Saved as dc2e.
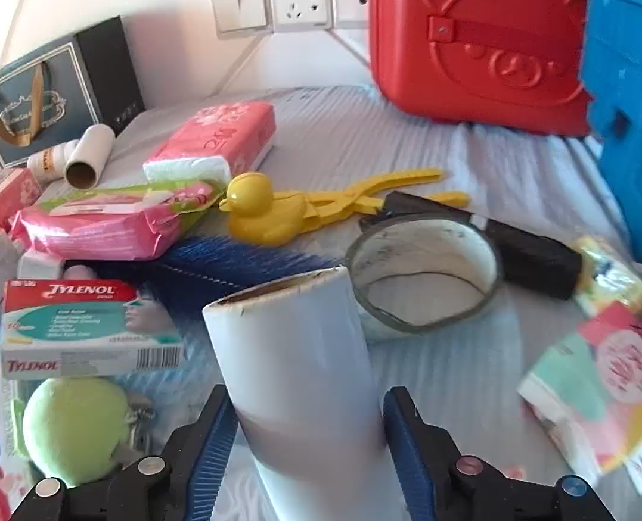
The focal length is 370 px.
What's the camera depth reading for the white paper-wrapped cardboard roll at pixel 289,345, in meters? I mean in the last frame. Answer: 0.088
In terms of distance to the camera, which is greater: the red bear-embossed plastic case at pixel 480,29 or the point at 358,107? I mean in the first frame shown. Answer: point at 358,107
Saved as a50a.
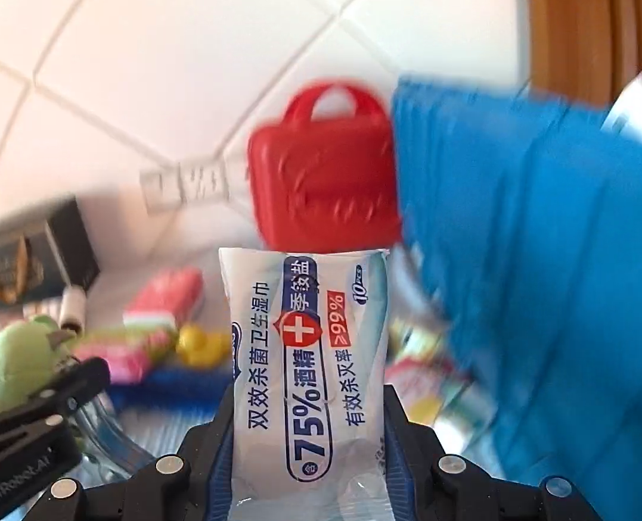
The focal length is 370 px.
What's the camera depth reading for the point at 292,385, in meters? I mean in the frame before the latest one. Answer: 0.089
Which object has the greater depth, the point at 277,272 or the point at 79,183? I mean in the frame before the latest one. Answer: point at 79,183
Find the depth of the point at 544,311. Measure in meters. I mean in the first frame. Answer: 0.217
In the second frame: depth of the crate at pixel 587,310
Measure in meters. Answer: 0.130
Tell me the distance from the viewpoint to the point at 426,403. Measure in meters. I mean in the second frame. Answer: 0.315
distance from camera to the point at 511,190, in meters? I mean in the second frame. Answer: 0.195
